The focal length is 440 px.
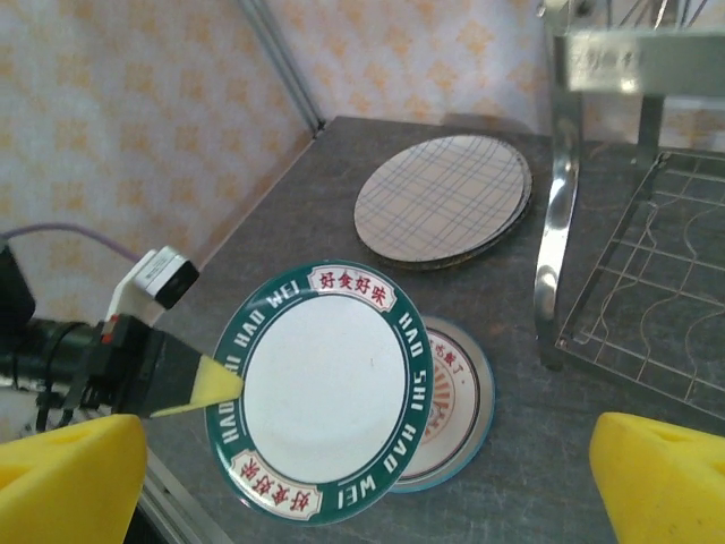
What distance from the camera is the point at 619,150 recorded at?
619mm

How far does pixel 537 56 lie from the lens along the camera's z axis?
601mm

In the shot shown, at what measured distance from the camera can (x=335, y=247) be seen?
2.344ft

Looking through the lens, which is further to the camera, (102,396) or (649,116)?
(649,116)

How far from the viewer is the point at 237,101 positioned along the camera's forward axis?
0.86 meters

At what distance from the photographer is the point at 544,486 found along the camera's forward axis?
413 mm

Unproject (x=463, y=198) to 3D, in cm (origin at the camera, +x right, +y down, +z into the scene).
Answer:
(14.0, -10.0, 64.2)

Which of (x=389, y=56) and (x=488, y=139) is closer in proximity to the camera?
(x=488, y=139)

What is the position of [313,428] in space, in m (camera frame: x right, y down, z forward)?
(-0.039, 0.116, 0.319)

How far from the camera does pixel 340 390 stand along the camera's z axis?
32.2 cm

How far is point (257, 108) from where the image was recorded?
2.939ft

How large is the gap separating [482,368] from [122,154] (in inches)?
25.92

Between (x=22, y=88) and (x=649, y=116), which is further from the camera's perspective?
(x=22, y=88)

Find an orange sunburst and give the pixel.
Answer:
[440,391]

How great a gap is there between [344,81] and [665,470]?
892 mm

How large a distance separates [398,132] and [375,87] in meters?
0.09

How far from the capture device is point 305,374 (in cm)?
33.9

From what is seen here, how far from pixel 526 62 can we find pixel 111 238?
71.7cm
